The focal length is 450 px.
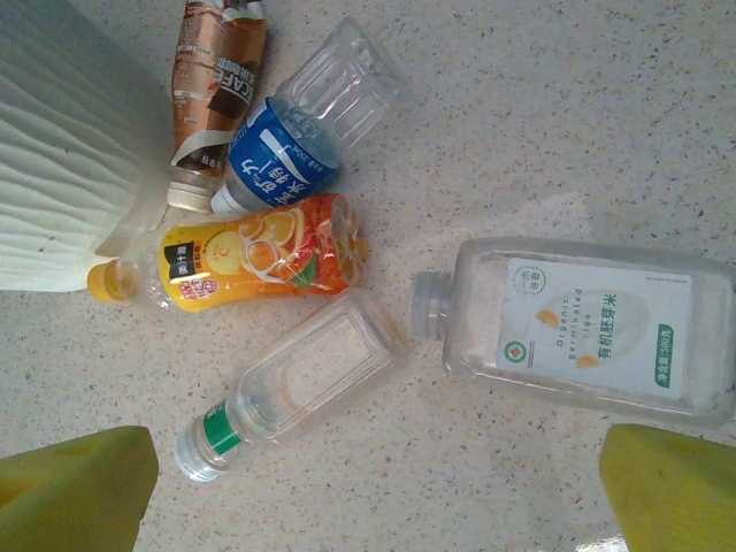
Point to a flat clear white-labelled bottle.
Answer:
(587,328)

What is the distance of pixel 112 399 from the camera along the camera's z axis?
14.31 inches

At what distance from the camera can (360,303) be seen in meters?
0.263

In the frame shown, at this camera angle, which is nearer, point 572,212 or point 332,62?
point 332,62

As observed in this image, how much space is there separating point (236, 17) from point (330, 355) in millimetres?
249

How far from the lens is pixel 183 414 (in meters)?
0.344

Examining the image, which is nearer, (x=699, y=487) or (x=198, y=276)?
(x=699, y=487)

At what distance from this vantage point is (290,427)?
26.2 centimetres

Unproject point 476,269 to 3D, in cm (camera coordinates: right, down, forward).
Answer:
(5.8, -0.6, 24.6)

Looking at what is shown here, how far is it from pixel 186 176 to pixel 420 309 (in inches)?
8.09

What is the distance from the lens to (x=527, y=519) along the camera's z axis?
270 millimetres

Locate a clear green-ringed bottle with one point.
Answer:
(293, 391)

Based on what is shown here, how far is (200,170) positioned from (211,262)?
91 millimetres

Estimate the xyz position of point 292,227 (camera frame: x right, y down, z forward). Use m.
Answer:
(-0.046, -0.032, 0.268)

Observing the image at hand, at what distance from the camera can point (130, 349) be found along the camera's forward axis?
36.5 cm

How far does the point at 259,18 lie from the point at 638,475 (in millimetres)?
364

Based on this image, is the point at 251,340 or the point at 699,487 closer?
the point at 699,487

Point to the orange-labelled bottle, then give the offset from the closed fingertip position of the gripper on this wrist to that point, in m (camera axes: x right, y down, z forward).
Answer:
(253, 265), offset (-0.073, -0.044, 0.184)

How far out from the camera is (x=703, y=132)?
0.891ft

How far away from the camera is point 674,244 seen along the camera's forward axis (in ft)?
0.879
